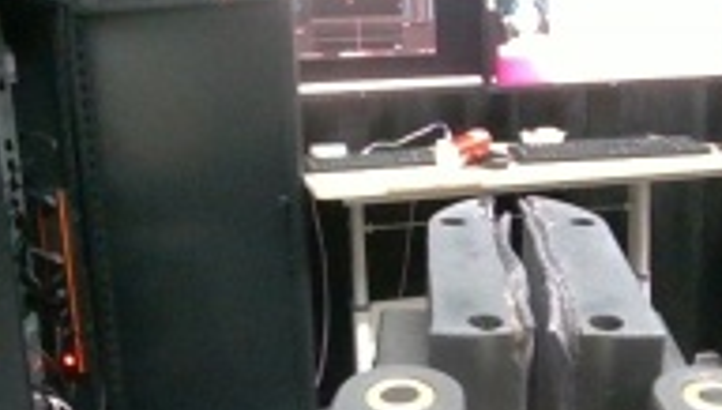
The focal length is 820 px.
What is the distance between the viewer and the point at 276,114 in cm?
166.3

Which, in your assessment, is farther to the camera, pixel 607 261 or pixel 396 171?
pixel 396 171

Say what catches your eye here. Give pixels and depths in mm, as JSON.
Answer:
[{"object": "monitor desk", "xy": [565, 171], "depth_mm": 1604}]

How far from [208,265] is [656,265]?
1300mm

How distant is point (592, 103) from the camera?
2.097 metres

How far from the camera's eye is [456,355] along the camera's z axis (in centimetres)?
8.1

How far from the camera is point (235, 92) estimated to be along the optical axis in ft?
5.591

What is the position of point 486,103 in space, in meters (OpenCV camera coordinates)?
(0.331, -0.263, 2.112)

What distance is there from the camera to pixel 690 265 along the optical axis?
2354mm

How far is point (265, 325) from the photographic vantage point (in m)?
1.781

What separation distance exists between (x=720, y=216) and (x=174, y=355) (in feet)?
5.249

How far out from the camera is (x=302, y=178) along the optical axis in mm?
1653

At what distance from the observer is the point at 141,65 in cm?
181.8

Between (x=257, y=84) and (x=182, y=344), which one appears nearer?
(x=257, y=84)

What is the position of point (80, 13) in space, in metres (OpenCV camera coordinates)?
(-0.606, -0.417, 1.848)

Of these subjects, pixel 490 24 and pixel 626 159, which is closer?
pixel 626 159

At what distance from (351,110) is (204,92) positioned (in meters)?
0.377

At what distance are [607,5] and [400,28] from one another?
49.7 cm
